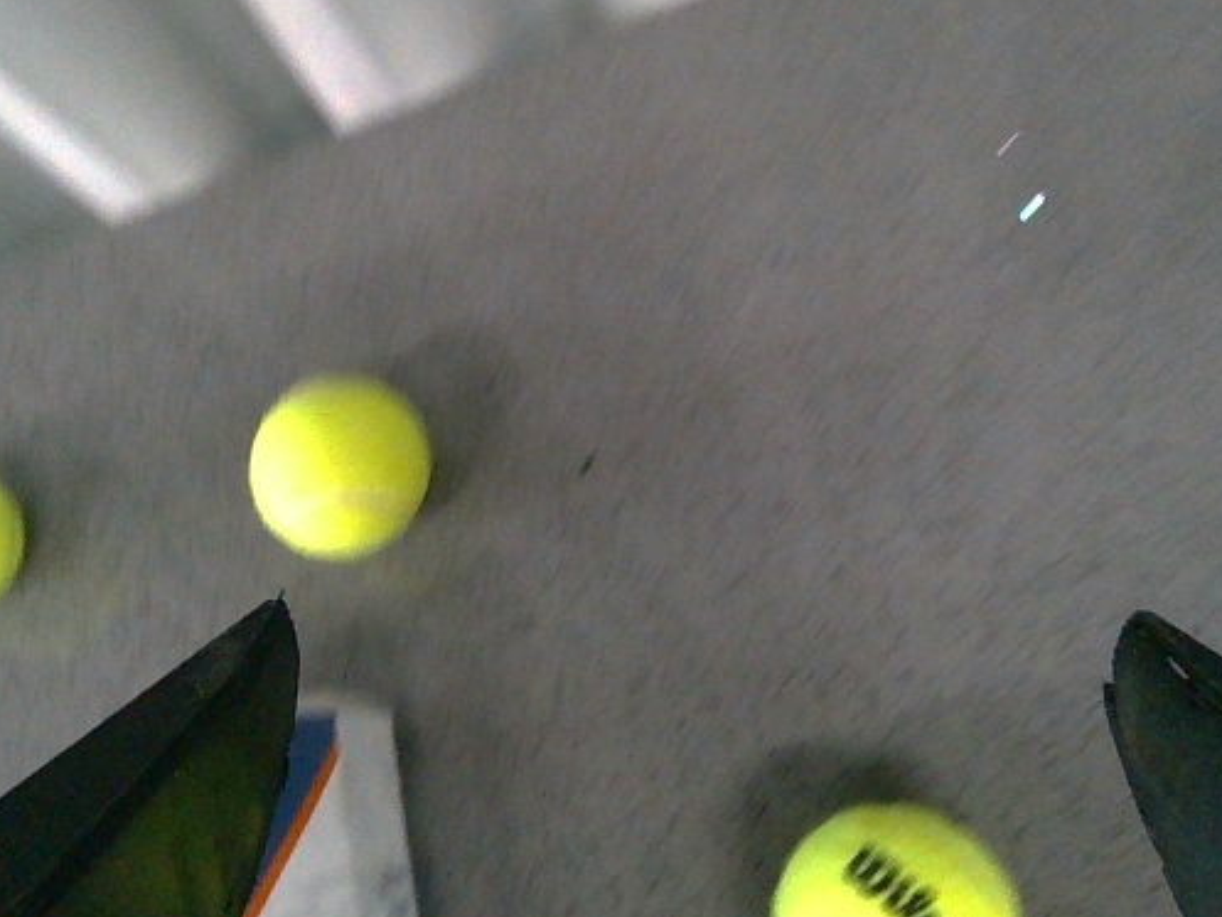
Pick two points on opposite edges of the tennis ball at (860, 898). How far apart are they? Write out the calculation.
True size: about 6.4 cm
Endpoints: (775, 898), (1016, 898)
Size in pixels = 1016 - 775 = 241 px
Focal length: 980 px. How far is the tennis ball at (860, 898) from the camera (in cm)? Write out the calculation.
Depth = focal length * true size / size in pixels = 980 * 6.4 / 241 = 26.0 cm
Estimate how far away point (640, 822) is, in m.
0.329
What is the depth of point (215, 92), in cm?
47.1
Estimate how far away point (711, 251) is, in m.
0.407
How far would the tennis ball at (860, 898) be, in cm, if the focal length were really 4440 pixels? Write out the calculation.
Depth = focal length * true size / size in pixels = 4440 * 6.4 / 241 = 117.9 cm
